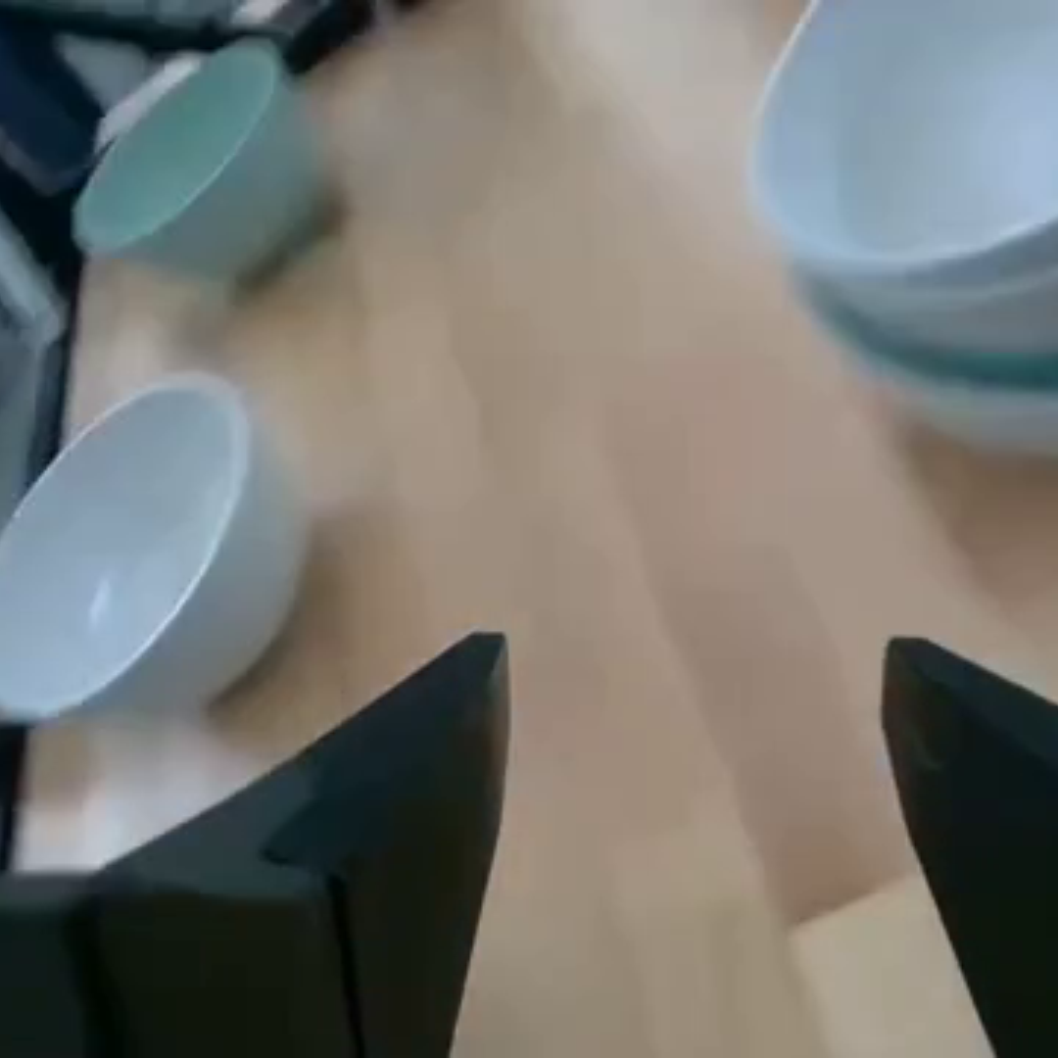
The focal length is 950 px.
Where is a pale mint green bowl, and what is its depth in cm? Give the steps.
Pixel: (201, 195)
Edges: (132, 257), (300, 102)
Size in the image = √((300 - 132)² + (257 - 102)²) = 229 px
Actual size ≈ 12.8 cm
Depth = focal length × actual size / size in the image = 950 × 12.8 / 229 = 53.1 cm
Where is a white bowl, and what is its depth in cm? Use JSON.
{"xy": [136, 592], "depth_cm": 43.1}
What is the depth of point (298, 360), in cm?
51.5
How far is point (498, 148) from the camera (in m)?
0.514
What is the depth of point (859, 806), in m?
0.266
